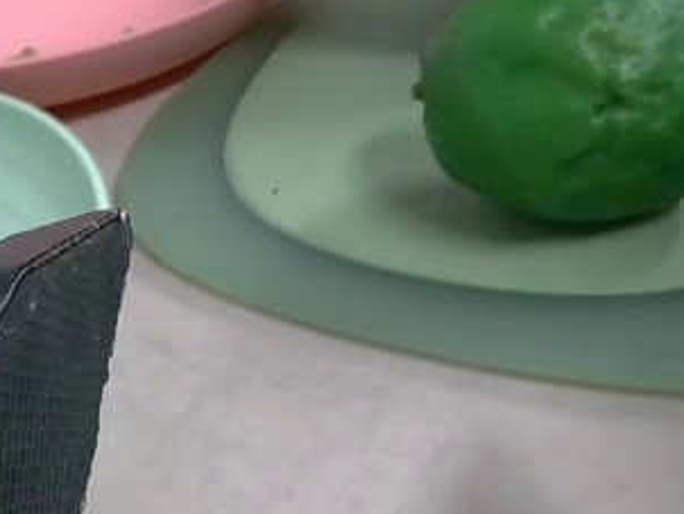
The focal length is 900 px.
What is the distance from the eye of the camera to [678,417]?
0.523 feet

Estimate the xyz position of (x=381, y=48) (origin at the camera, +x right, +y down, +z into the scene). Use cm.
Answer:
(1.2, -6.5, 27.4)

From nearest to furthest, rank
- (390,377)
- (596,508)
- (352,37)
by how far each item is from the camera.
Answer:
(596,508), (390,377), (352,37)

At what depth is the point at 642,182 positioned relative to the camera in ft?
0.57

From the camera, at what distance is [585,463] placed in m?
0.15

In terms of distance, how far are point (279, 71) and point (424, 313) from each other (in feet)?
0.38

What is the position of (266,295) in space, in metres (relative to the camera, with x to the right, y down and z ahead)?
(-0.016, 0.008, 0.192)

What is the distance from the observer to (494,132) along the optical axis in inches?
6.75

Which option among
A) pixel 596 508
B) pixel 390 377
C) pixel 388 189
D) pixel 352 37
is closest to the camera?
pixel 596 508

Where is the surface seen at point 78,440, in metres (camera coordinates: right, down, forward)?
(-0.025, 0.017, 0.088)

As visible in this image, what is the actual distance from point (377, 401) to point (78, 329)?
0.293 ft

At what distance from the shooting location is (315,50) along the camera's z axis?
0.909 ft

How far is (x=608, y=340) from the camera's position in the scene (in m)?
0.17

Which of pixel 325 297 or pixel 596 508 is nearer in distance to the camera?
pixel 596 508

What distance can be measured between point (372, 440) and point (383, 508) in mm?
14

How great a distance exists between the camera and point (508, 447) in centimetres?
15.8

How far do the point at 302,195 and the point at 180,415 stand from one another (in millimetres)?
67

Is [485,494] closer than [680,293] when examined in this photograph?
Yes

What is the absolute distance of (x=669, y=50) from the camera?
0.17 m

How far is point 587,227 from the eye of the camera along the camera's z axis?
0.19m

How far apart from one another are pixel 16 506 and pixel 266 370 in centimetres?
10.3

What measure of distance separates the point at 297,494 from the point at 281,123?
11.7cm

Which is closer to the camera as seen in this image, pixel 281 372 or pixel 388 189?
pixel 281 372
